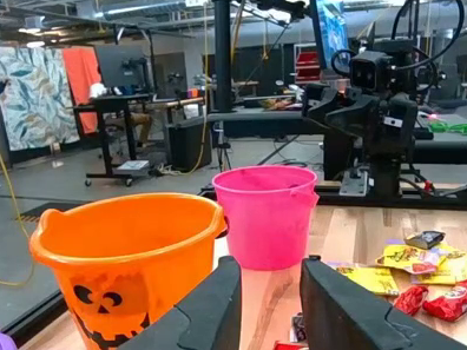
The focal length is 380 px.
> To back away from the red candy bar at pixel (452, 304), should the gripper move toward the left or right side of the image?
Left.
> Is nudging the red candy bar at pixel (452, 304) to the right in the camera frame the way to close the gap between it and the gripper?
No.
